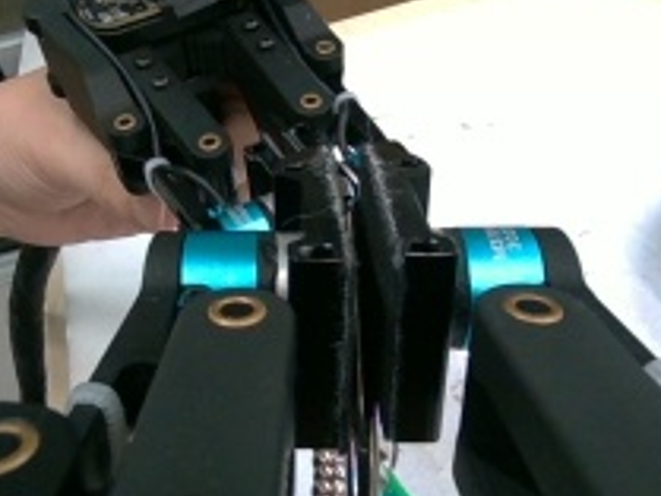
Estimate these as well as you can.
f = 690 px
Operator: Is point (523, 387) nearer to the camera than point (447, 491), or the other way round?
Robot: Point (523, 387).
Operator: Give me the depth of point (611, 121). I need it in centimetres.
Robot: 45.8 cm.
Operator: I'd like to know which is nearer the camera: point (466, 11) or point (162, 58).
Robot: Point (162, 58).
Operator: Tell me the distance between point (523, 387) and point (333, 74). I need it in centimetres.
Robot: 13.8 cm.
